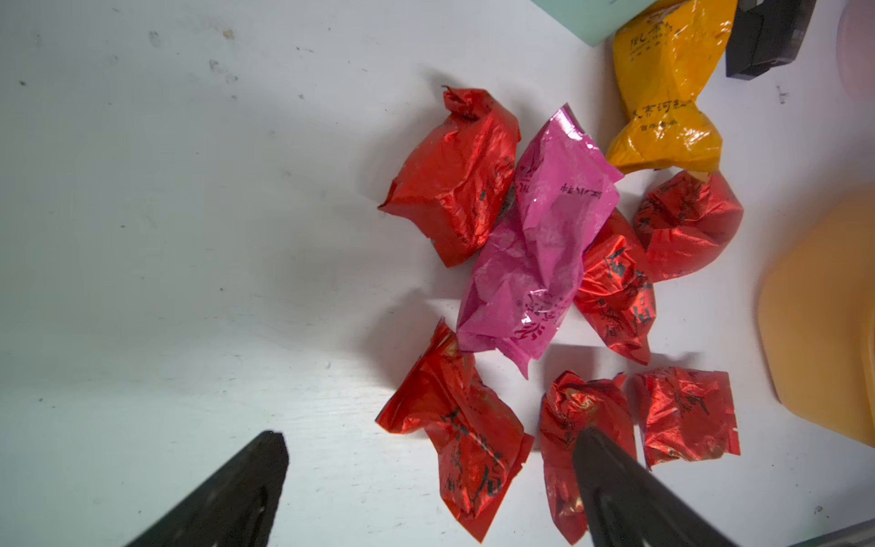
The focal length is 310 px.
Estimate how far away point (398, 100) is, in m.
0.160
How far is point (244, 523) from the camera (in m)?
0.079
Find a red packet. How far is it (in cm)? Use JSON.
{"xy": [442, 399], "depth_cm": 13.4}
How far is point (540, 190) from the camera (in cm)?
15.4
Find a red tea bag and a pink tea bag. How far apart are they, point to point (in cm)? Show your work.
Red tea bag: at (451, 185), depth ≈ 13.8 cm
Pink tea bag: at (527, 276), depth ≈ 14.5 cm
Difference across the image ≈ 5.3 cm
Depth difference = 14.5 − 13.8 = 0.7 cm
Distance = √(difference across the image² + depth difference²) = √(5.3² + 0.7²) = 5.3 cm
